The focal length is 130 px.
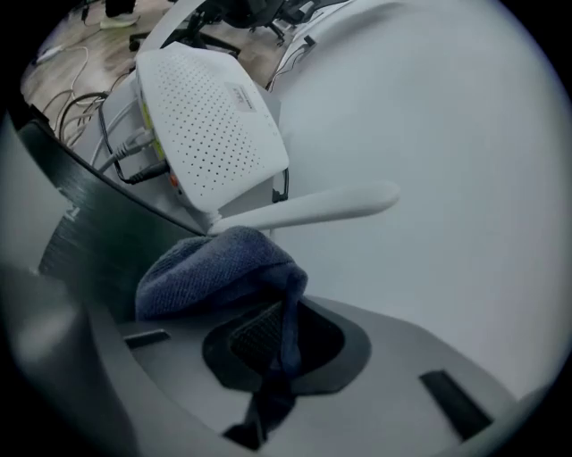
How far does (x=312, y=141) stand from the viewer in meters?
0.205

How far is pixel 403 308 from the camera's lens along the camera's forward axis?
0.082 meters

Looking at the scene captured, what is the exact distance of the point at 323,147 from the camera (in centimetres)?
18.3

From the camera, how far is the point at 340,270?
134mm

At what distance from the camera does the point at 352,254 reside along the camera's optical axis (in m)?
0.129

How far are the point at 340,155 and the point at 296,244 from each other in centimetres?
13.4

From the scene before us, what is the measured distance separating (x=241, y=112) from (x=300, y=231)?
0.507 feet

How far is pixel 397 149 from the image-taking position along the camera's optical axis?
105mm

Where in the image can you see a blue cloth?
(219, 272)

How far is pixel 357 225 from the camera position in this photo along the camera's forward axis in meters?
0.130

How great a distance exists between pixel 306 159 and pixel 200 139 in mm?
168

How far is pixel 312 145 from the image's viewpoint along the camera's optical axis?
203 millimetres

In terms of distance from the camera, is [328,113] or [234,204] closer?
[234,204]

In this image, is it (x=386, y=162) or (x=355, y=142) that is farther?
(x=355, y=142)

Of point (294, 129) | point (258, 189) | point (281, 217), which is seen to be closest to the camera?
point (281, 217)

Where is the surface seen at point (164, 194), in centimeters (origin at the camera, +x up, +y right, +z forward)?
(2.6, -9.4, 8.0)

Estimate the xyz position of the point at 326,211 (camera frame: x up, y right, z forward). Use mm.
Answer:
(5, 12, 40)

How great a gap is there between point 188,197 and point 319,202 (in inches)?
3.38
